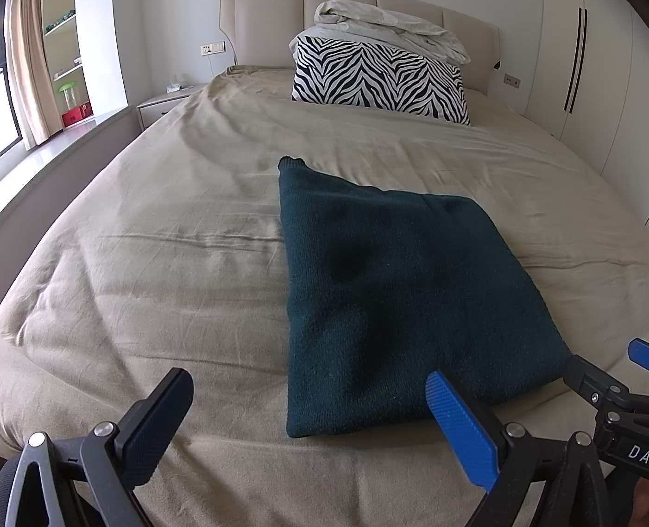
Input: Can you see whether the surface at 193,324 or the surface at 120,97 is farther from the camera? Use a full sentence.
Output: Measured from the camera, the farther of the surface at 193,324 and the surface at 120,97 is the surface at 120,97.
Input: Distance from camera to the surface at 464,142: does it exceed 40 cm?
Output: yes
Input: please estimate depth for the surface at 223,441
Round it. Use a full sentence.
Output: The distance between the lens and the surface at 223,441 is 15 cm.
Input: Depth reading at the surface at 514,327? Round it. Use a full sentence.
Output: The surface at 514,327 appears at a camera distance of 19 cm.
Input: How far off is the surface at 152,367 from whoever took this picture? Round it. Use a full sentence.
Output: The distance from the camera to the surface at 152,367 comes out to 18 cm.
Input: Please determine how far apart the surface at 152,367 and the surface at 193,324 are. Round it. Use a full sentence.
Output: Measured in 3D, the distance from the surface at 152,367 to the surface at 193,324 is 5 cm.
